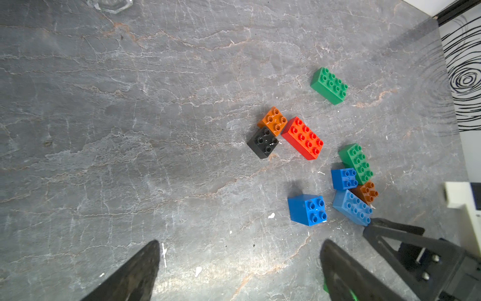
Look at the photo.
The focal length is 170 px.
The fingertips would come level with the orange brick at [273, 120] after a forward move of 175 millimetres.
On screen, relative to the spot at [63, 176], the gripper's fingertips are lower.
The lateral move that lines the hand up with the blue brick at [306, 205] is 90 millimetres to the right.
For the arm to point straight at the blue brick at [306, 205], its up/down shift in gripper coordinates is 72 millimetres down.
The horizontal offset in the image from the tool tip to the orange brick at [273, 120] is 50 millimetres to the right.
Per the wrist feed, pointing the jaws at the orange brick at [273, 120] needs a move up.
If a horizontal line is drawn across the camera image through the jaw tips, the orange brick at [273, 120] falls above it.
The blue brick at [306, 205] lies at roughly 225 millimetres from the camera.
